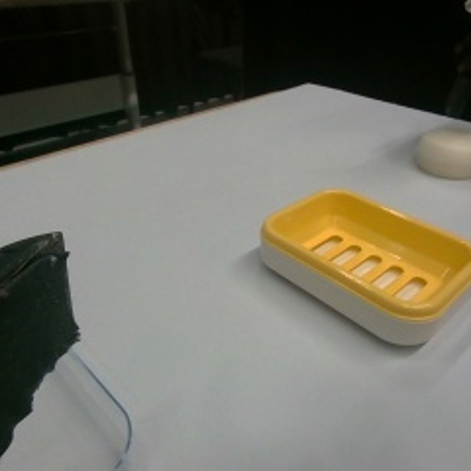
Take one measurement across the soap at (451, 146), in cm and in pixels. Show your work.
True size: about 5.0 cm
Edges: (451, 130), (451, 177)
Apparent size = 177 - 130 = 47 px
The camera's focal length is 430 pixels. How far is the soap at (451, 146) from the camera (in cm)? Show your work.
Distance = focal length * true size / apparent size = 430 * 5.0 / 47 = 45.7 cm
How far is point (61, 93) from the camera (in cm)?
170.9
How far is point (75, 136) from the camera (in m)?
2.213
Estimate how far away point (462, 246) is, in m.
0.278
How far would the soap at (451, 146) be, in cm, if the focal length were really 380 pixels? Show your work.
Distance = focal length * true size / apparent size = 380 * 5.0 / 47 = 40.4 cm
